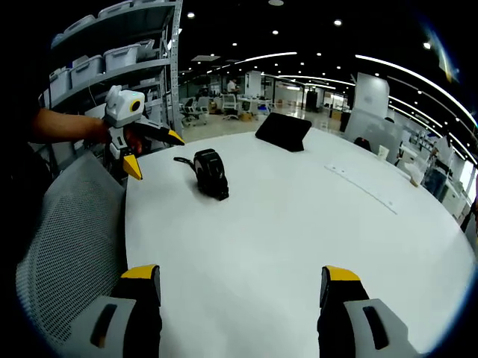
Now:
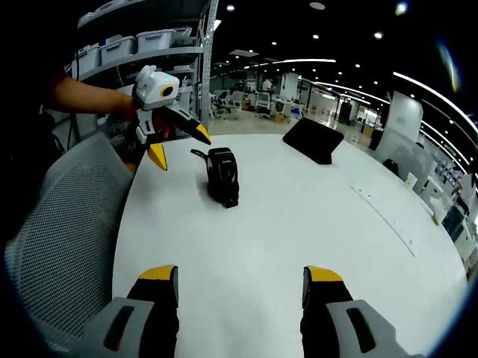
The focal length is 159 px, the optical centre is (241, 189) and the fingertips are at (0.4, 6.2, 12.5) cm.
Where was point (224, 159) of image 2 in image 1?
[211, 159]
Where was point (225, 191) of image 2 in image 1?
[216, 186]
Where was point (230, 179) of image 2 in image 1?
[218, 175]
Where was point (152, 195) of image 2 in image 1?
[148, 202]
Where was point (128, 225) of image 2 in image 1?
[130, 235]
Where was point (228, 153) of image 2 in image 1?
[213, 153]
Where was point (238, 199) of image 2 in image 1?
[228, 191]
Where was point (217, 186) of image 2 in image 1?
[208, 182]
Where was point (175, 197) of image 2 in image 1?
[170, 200]
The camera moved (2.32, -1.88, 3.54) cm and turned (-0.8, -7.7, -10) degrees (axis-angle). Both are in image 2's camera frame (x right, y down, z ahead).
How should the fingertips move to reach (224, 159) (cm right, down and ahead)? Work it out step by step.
Match in image 1: (211, 159)
Lens distortion: small
Corrected for the turn = (211, 159) rotated by (0.8, 7.7, 10) degrees = (238, 154)
Parallax in x = 238 - 224 = 14 px
Pixels from centre = 238 - 241 = -3 px
Depth = (focal length × move right - pixels from centre × move ahead) / parallax = (159 × 2.32 - (-3) × 3.54) / 14 = (368.88 - (-10.62)) / 14 = 379.5 / 14 = 27.1 cm
Right of the camera = (x - centre x) × depth / focal length = (224 - 241) × 27.1 / 159 = -2.9 cm
Down from the camera = (y - centre y) × depth / focal length = (159 - 189) × 27.1 / 159 = -5.1 cm
Offset = (right, down, depth) - fingertips = (-2.9, -5.1, 27.1) - (0.4, 6.2, 12.5) = (-3.3, -11.3, 14.6) cm
Between the fingers? no
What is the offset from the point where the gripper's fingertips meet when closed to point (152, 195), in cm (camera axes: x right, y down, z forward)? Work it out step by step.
Match in image 1: (148, 202)
Lens distortion: too large to triangulate
Estimated depth ≈ 29.1 cm
Right of the camera ≈ -18.4 cm
Down from the camera ≈ 1.2 cm
Offset = (right, down, depth) - fingertips = (-18.4, 1.2, 29.1) - (0.4, 6.2, 12.5) = (-18.8, -5.0, 16.6) cm
Between the fingers? no
